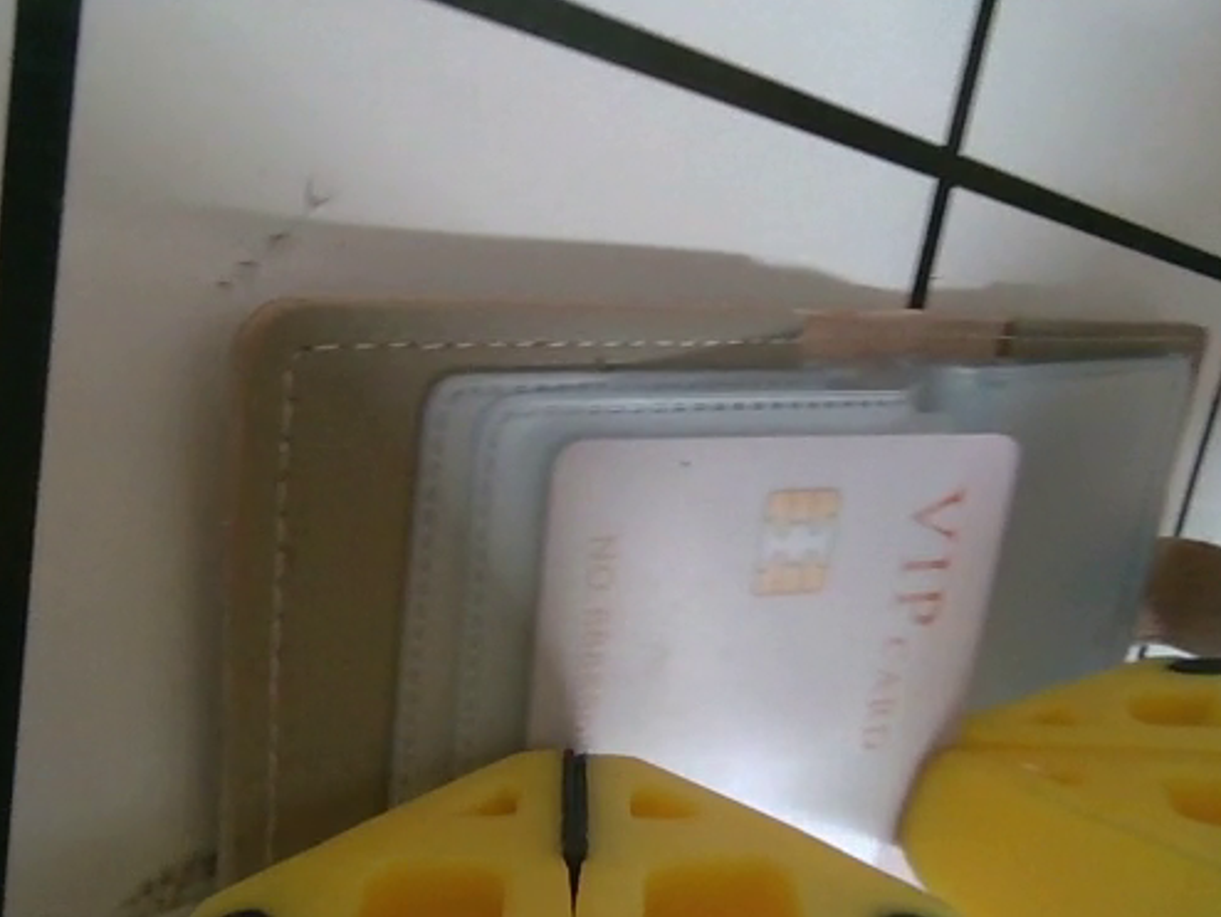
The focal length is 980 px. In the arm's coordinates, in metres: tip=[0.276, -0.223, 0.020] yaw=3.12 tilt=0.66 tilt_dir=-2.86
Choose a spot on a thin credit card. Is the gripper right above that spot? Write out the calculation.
Thin credit card: at (750, 596)
Spot straight below the gripper: (509, 749)
Offset right in the picture: about 0.019 m
Offset up in the picture: about 0.018 m
Picture right, in the arm's axes = (cos(yaw), sin(yaw)) = (cos(3.12), sin(3.12)) = (-1.000, 0.022)
Picture up, in the arm's axes = (-sin(yaw), cos(yaw)) = (-0.022, -1.000)
Move = offset right * picture right + offset up * picture up = 0.019 * (-1.000, 0.022) + 0.018 * (-0.022, -1.000) = (-0.019, -0.018) m
Goal = tip + move = (0.276, -0.223) + (-0.019, -0.018) = (0.257, -0.241) m
Distance to move = sqrt((-0.019)^2 + (-0.018)^2) = 0.026 m
Lined up (within 0.02 m)? 0.026 >= 0.02, so no
